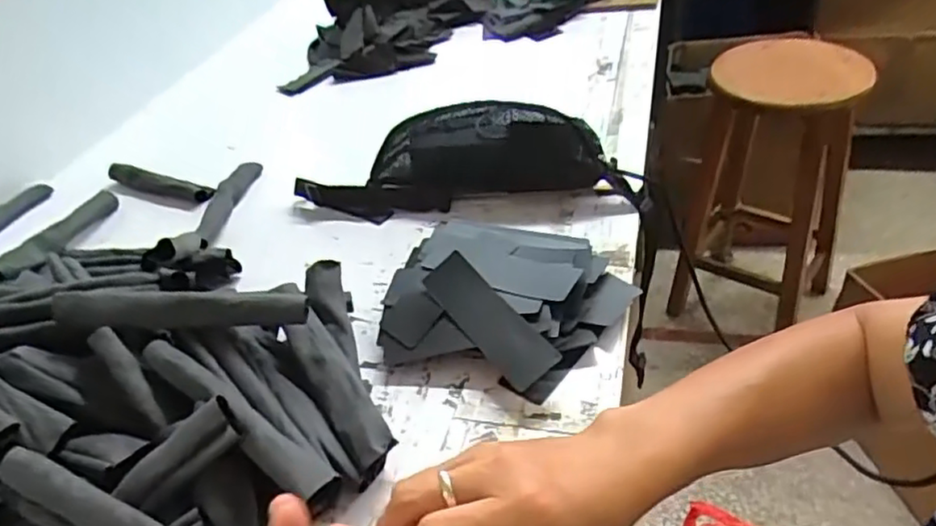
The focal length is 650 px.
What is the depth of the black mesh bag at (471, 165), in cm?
73.9
